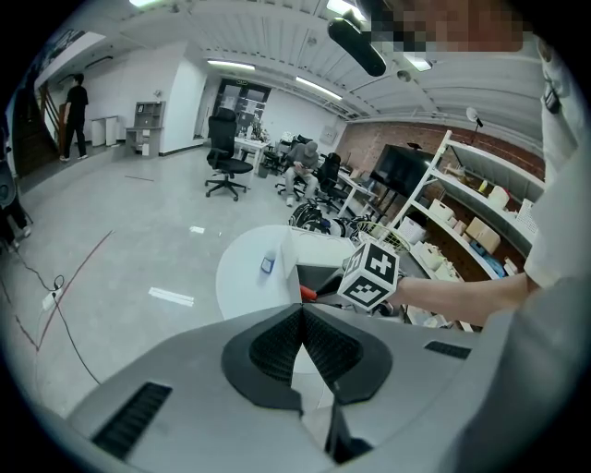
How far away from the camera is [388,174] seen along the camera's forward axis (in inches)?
74.10

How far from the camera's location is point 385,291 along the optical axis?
0.168 m

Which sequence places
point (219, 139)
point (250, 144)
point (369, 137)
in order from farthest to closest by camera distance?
point (369, 137)
point (250, 144)
point (219, 139)

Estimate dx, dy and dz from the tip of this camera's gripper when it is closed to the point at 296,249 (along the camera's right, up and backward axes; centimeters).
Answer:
(-1.0, 1.8, -23.9)

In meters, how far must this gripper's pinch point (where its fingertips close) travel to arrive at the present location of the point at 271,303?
0.218

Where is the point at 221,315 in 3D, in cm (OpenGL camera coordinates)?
(-47.9, -50.0, -74.0)

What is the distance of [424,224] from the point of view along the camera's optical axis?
1.466m

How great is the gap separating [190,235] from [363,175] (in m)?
3.073

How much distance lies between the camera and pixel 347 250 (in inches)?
17.27

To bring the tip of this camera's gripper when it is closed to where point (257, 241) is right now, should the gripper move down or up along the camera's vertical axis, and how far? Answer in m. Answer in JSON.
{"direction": "up", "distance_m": 0.035}

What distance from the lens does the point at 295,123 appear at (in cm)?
399.6

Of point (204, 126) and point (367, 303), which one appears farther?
point (204, 126)

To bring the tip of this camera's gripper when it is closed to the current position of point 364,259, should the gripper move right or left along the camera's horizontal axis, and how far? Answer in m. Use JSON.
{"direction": "right", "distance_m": 0.087}

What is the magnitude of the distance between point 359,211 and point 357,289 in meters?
3.139

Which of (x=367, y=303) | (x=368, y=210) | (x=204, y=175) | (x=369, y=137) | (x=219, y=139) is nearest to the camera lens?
(x=367, y=303)

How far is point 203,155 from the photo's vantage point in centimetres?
286.9

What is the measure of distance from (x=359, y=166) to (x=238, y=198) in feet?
10.076

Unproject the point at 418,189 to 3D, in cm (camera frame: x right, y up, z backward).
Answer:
(135.6, 51.6, -123.1)

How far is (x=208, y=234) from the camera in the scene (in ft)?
3.875

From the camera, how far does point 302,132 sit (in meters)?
4.186

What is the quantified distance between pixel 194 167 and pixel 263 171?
143.2cm

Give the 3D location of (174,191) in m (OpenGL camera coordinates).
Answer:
(-1.604, 0.578, -1.431)

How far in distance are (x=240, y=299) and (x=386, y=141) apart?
3799 mm

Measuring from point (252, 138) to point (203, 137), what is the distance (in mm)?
2537

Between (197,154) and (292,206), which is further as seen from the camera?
(197,154)

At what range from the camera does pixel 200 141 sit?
134.60 inches

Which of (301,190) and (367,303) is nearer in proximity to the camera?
(367,303)
